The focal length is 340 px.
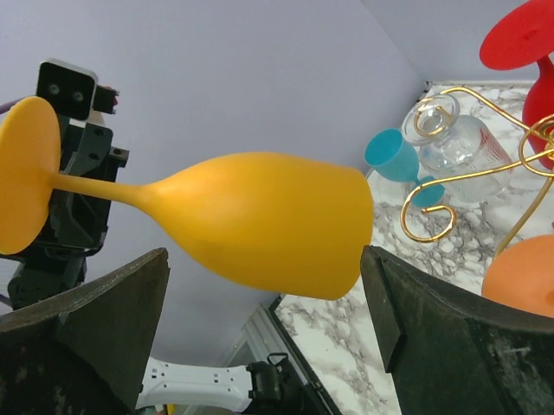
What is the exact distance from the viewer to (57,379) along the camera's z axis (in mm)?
75

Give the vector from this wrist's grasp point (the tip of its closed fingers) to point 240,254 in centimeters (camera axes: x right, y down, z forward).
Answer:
(-1.3, 0.2, 1.7)

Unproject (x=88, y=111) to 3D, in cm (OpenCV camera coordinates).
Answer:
(-17.1, -8.8, 30.2)

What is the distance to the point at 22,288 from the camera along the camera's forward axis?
329mm

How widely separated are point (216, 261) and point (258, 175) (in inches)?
1.90

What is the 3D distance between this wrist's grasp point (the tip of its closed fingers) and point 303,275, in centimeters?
3.3

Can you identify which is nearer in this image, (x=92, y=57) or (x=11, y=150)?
(x=11, y=150)

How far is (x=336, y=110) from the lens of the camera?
0.828m

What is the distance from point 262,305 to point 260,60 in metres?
0.621

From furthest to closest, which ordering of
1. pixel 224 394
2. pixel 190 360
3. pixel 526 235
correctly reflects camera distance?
pixel 190 360, pixel 224 394, pixel 526 235

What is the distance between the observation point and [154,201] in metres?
0.172

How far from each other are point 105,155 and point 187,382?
0.433 meters

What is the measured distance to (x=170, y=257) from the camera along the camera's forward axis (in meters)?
0.795

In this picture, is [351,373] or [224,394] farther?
[351,373]

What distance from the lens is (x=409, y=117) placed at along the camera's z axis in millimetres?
335

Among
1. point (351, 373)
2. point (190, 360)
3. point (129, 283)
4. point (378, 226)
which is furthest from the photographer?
point (190, 360)

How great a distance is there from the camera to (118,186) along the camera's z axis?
17.5 cm

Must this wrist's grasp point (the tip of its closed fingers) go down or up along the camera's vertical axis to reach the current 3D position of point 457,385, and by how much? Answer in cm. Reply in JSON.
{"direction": "down", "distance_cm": 1.8}

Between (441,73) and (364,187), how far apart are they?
80.0 cm

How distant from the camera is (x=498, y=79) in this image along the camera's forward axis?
0.708m

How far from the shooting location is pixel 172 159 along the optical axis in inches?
28.19

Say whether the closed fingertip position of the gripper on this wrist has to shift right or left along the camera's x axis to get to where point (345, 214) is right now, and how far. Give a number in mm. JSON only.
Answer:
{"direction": "right", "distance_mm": 39}

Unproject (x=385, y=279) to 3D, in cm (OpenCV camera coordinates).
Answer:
(3.7, 2.4, 11.9)

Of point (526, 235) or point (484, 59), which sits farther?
point (526, 235)

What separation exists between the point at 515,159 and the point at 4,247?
2.337 feet

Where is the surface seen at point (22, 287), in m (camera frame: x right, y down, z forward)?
(-0.253, 0.076, 0.329)

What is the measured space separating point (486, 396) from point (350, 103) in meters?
0.838
